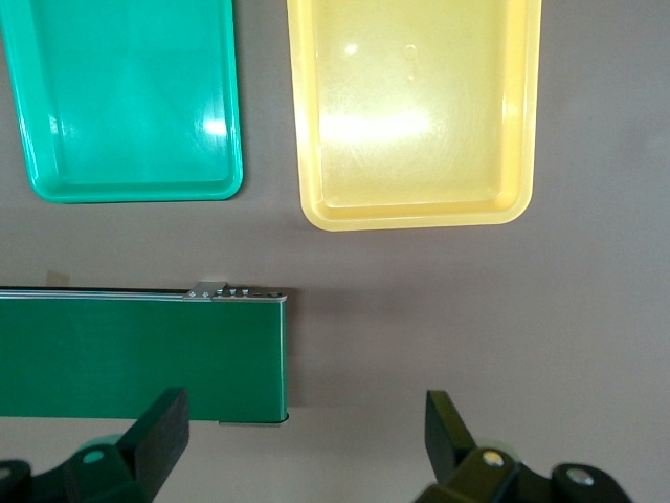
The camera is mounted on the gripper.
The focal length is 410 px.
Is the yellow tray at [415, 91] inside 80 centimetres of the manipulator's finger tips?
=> Yes
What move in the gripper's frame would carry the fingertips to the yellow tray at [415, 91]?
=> Right: 10.3 centimetres, up: 20.8 centimetres, forward: 32.4 centimetres
